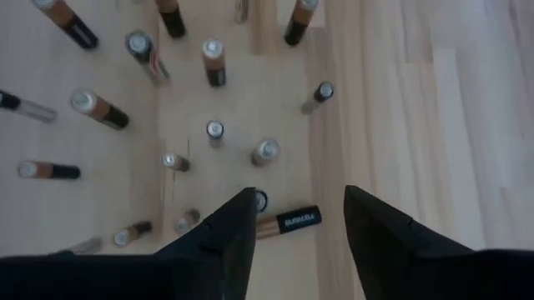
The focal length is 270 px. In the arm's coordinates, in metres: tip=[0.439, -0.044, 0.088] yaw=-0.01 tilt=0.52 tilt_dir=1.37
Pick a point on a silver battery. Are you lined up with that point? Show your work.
Silver battery: at (265, 152)
Where the gripper would land: (269, 196)
Gap right in the picture ~ -0.008 m
Gap up in the picture ~ 0.025 m
Picture right, in the arm's axes = (cos(yaw), sin(yaw)) = (cos(-0.01), sin(-0.01)) = (1.000, -0.010)
Picture up, in the arm's axes = (-sin(yaw), cos(yaw)) = (0.010, 1.000)
Move = gap right * picture right + gap up * picture up = -0.008 * (1.000, -0.010) + 0.025 * (0.010, 1.000) = (-0.008, 0.025) m
Goal = tip + move = (0.439, -0.044) + (-0.008, 0.025) = (0.431, -0.019) m
Length of the move = sqrt((-0.008)**2 + 0.025**2) = 0.026 m
Lined up (within 0.02 m)? 0.026 >= 0.02, so no
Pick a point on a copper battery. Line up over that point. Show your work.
Copper battery: at (34, 170)
Where the gripper would land: (269, 196)
Gap right in the picture ~ -0.132 m
Gap up in the picture ~ 0.013 m
Picture right, in the arm's axes = (cos(yaw), sin(yaw)) = (cos(-0.01), sin(-0.01)) = (1.000, -0.010)
Picture up, in the arm's axes = (-sin(yaw), cos(yaw)) = (0.010, 1.000)
Move = gap right * picture right + gap up * picture up = -0.132 * (1.000, -0.010) + 0.013 * (0.010, 1.000) = (-0.132, 0.014) m
Goal = tip + move = (0.439, -0.044) + (-0.132, 0.014) = (0.307, -0.030) m
Length of the move = sqrt((-0.132)**2 + 0.014**2) = 0.133 m
Lined up before moving (within 0.02 m)? 0.133 >= 0.02, so no
